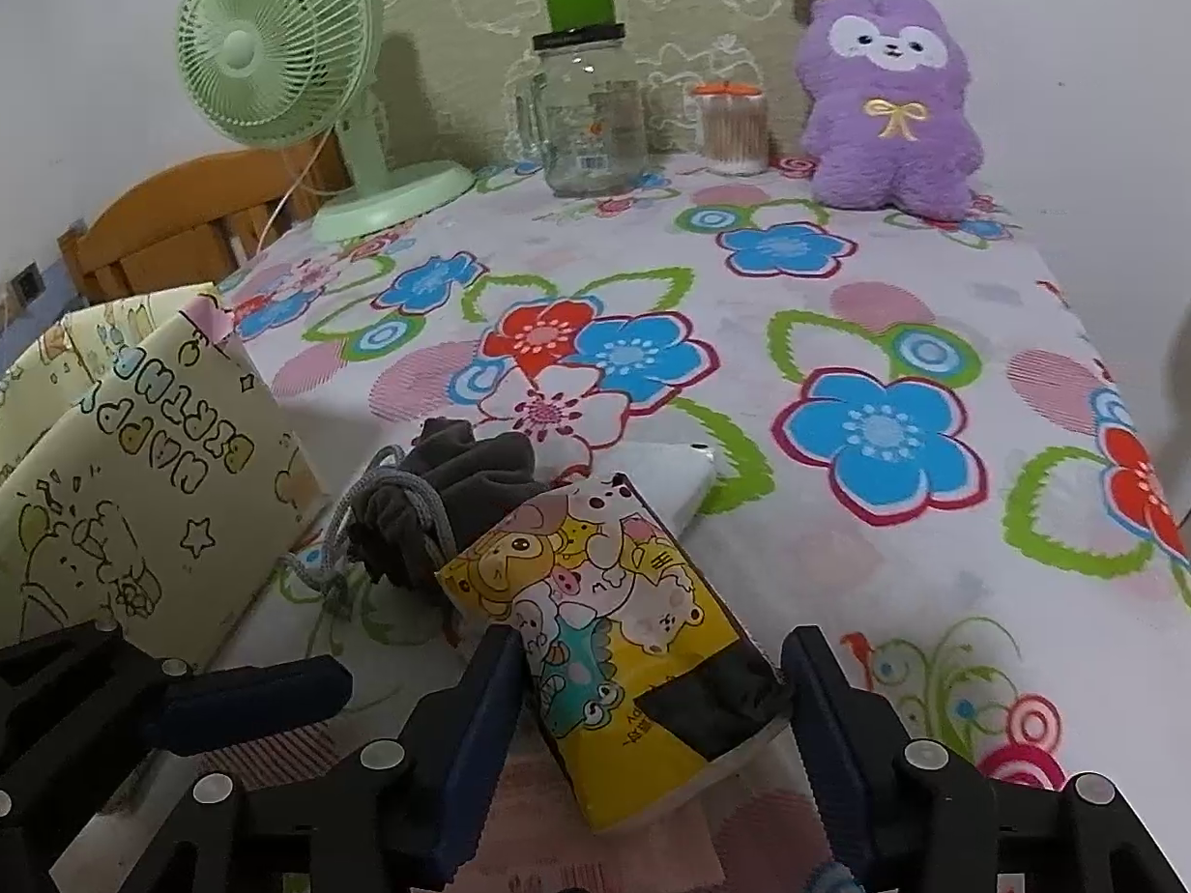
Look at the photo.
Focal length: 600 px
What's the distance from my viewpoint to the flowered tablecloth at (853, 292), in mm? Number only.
283
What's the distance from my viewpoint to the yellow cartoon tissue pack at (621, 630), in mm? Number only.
115
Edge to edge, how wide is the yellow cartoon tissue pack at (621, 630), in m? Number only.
0.041
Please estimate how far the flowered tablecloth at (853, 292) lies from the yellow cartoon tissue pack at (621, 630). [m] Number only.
0.238
